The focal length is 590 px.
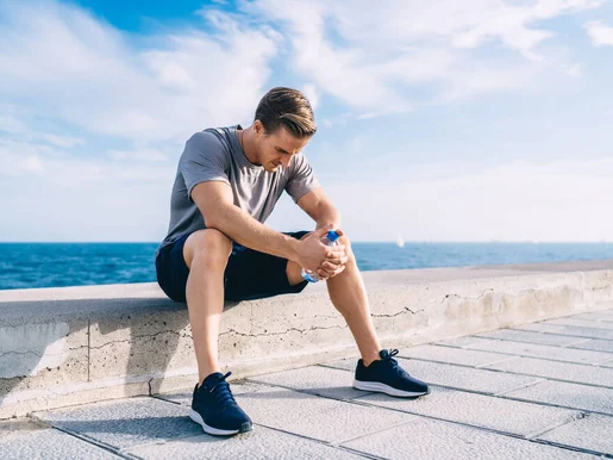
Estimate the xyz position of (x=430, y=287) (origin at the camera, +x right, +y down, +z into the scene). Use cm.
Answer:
(86, 40, 416)

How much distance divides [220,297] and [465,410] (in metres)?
1.09

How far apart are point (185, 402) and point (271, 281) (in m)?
0.65

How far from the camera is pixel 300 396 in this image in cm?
264

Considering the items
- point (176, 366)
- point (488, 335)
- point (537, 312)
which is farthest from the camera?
point (537, 312)

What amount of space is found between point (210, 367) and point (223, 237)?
51cm

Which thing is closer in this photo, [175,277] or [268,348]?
[175,277]

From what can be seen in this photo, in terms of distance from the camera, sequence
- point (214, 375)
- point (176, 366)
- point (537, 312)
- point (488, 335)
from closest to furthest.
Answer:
point (214, 375) < point (176, 366) < point (488, 335) < point (537, 312)

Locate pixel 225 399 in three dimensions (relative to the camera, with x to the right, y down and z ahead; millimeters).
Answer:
(-292, 610, 2127)

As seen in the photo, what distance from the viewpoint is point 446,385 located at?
2837mm

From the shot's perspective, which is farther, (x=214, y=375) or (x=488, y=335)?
(x=488, y=335)

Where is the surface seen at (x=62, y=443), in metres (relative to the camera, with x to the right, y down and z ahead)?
(-0.81, 0.71, 1.94)

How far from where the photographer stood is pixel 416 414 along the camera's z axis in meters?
2.36

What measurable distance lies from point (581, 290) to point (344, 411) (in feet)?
14.5

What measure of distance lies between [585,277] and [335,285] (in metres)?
4.20

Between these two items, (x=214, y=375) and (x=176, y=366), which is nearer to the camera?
(x=214, y=375)

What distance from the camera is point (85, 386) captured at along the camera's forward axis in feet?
8.10

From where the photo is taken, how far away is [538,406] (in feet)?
8.14

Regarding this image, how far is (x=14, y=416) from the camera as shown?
226cm

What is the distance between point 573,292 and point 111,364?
475 centimetres

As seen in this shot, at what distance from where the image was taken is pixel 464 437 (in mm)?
2056

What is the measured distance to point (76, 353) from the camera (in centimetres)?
245

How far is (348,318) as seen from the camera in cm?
277
